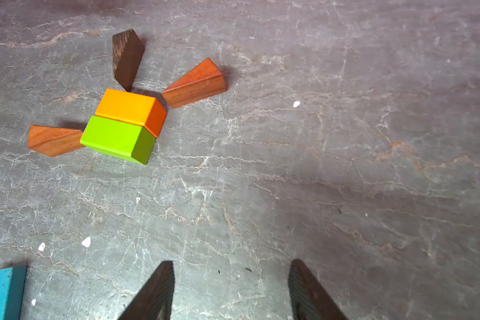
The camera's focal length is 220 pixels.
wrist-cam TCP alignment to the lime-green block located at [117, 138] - 4 inches left and 0 inches up.
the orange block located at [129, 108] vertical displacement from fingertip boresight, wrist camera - 1 inch up.
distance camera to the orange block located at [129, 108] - 9 inches.
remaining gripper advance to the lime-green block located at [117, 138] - 5 inches.
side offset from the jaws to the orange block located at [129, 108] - 4 inches left.
